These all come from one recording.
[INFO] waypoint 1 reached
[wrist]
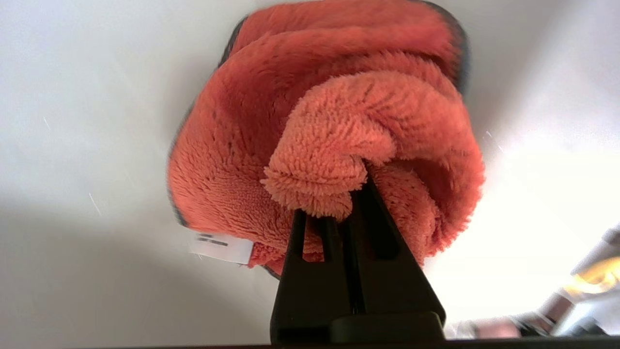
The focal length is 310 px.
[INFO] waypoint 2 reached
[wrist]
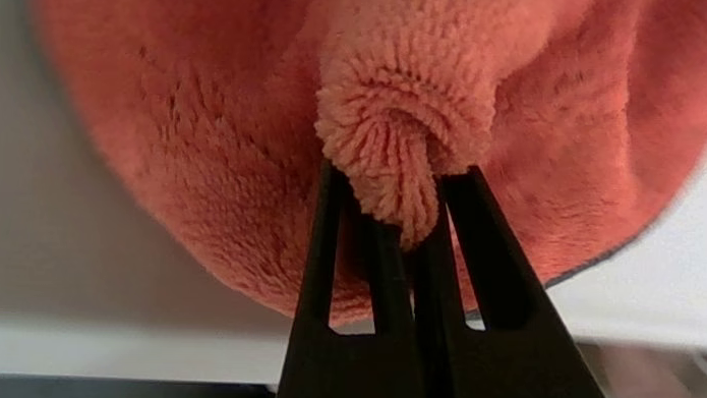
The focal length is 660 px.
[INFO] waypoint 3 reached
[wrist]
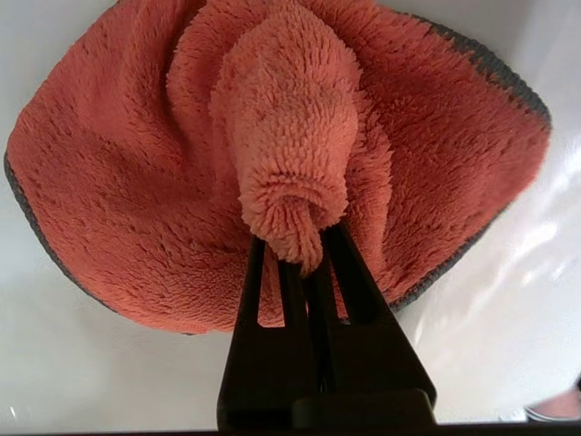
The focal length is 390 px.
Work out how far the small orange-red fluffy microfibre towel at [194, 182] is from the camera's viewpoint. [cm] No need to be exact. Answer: approximately 14 centimeters
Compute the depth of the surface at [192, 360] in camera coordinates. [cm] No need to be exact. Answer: approximately 21 centimeters
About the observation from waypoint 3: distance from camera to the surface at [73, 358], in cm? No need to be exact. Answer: approximately 19 centimeters
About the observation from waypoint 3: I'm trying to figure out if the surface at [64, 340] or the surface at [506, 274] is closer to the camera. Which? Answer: the surface at [64, 340]
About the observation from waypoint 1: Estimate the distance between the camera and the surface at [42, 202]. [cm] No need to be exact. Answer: approximately 16 centimeters
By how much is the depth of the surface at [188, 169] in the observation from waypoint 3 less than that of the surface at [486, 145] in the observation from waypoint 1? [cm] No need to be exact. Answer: 5 centimeters
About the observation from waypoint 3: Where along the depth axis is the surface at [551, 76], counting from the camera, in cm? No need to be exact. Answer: approximately 17 centimeters
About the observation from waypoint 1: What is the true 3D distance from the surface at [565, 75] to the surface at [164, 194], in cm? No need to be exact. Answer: approximately 23 centimeters
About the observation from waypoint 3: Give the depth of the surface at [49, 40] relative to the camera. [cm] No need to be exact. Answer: approximately 12 centimeters
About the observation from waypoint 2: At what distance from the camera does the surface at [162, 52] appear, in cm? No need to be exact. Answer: approximately 13 centimeters
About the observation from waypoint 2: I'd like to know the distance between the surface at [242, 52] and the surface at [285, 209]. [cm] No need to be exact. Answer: approximately 3 centimeters
